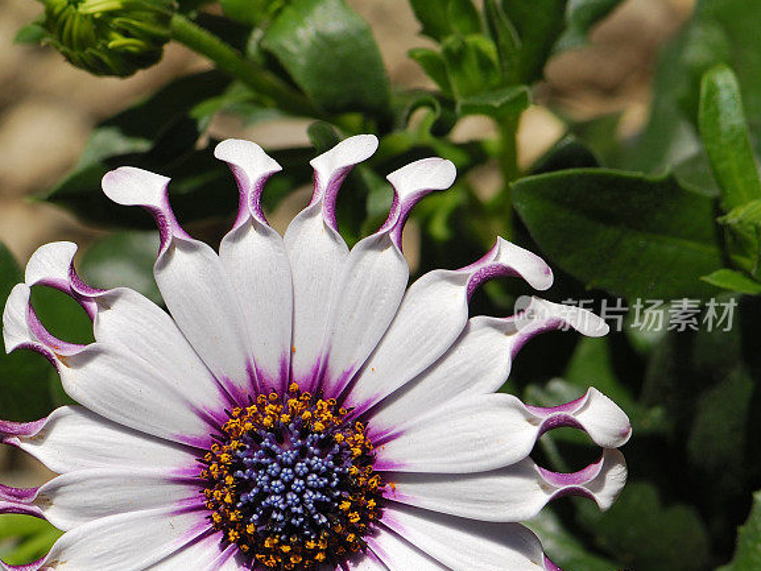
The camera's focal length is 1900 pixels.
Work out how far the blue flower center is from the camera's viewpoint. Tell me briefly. I'd estimate 17.7 centimetres.
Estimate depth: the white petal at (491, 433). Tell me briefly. It's roughly 16.3 centimetres from the lens.
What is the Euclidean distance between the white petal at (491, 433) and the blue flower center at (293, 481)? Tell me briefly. ~2.3 centimetres
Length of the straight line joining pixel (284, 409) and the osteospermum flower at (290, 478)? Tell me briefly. 0.6 centimetres or so.
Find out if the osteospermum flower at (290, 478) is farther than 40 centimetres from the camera No
